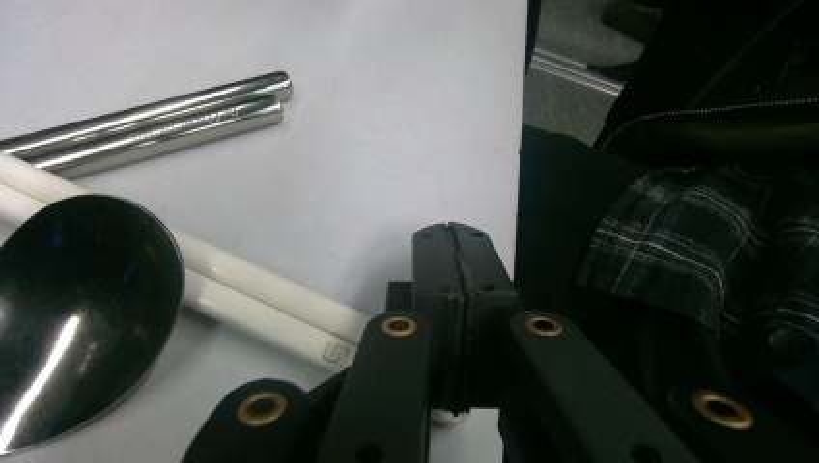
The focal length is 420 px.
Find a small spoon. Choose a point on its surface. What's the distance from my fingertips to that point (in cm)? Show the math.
Where the fingertips would meet: pixel (445, 258), depth: about 11.4 cm
Small spoon: pixel (78, 319), depth: about 8.3 cm
Ahead = object depth - fingertip depth = 8.3 - 11.4 = -3.1 cm
Right of the fingertips: about -7.6 cm
Down from the fingertips: about 1.0 cm
Straight-line distance = sqrt(ahead^2 + right^2 + down^2) = sqrt((-3.1)^2 + (-7.6)^2 + 1.0^2) = 8.3 cm
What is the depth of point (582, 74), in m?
1.243
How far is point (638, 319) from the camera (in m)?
0.215
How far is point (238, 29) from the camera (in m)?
0.143
